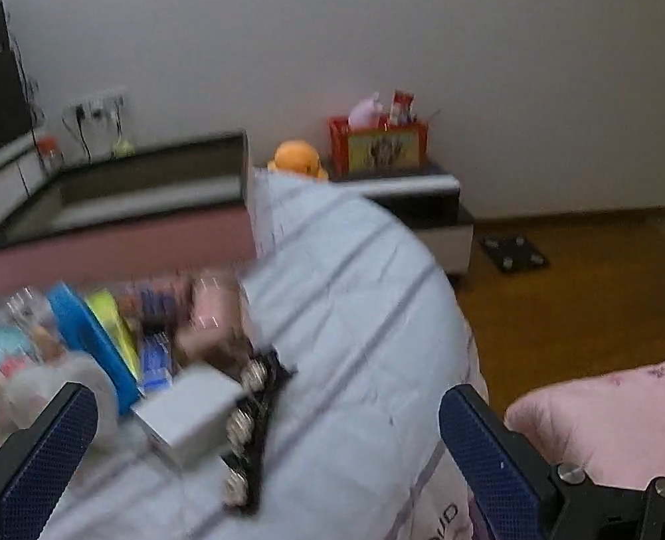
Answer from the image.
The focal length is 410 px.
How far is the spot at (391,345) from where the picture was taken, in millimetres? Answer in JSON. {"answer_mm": 247}
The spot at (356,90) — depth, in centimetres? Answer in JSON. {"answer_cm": 142.5}
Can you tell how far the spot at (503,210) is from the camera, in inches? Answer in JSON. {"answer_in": 70.8}
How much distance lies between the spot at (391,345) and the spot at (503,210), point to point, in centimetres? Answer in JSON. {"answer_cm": 176.2}
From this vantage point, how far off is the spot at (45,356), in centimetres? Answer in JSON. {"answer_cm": 20.9}
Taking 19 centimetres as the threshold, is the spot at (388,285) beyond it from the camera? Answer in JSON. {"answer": true}
